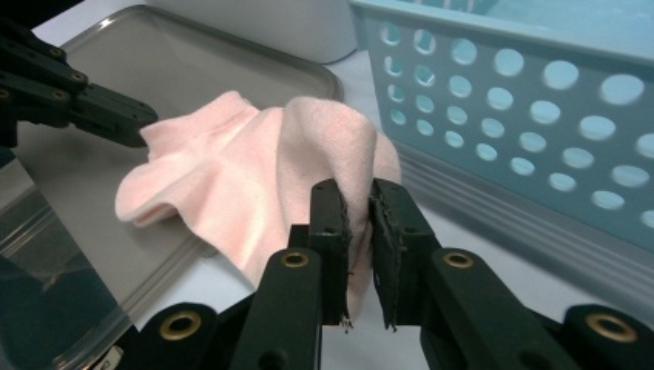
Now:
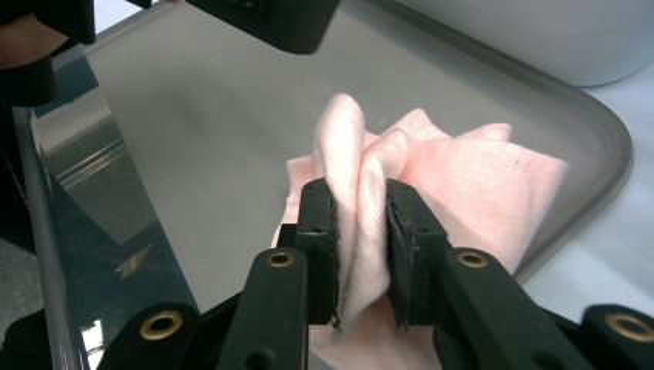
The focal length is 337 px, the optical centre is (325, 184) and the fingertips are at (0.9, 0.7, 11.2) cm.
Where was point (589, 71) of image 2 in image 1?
[323, 52]
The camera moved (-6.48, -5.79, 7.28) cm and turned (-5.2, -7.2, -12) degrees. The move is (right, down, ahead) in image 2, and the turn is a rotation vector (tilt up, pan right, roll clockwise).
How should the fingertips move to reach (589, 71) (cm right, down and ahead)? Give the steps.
In image 1: (323, 52)
Lens distortion: small
Corrected for the turn = (323, 52) rotated by (5.2, 7.2, 12) degrees = (398, 21)
Disparity in x = 398 − 589 = -191 px
Pixels from centre = 398 − 325 = 73 px
Depth = (focal length × move right − pixels from centre × move ahead) ÷ disparity = (337 × (-6.48) − 73 × 7.28) ÷ (-191) = (-2183.76 − 531.44) ÷ (-191) = -2715.2 ÷ (-191) = 14.2 cm
Right of the camera ≈ 11.3 cm
Down from the camera ≈ -4.8 cm
From the fingertips = (right, down, depth) − fingertips = (11.3, -4.8, 14.2) − (0.9, 0.7, 11.2) = (10.4, -5.5, 3.0) cm
Between the fingers? no
